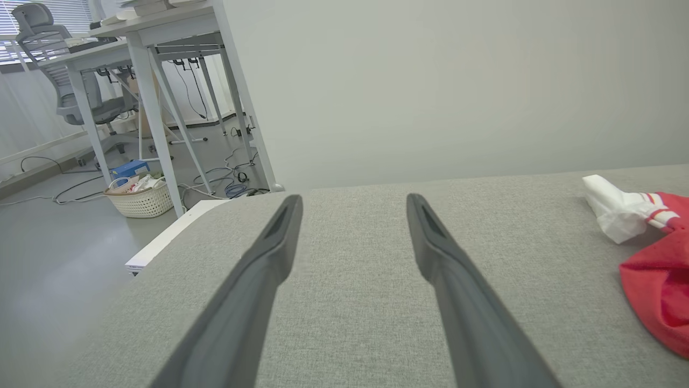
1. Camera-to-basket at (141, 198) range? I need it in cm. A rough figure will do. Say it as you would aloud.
One hundred twenty centimetres
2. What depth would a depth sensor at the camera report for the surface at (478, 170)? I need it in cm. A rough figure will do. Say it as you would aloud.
Sixty-five centimetres
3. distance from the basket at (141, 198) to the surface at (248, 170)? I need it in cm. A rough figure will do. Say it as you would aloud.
Fifty-eight centimetres
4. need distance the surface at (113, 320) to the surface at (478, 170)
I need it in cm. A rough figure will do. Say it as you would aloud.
Seventy-two centimetres
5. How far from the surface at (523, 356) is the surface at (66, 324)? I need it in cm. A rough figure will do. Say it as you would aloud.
One hundred twenty-two centimetres
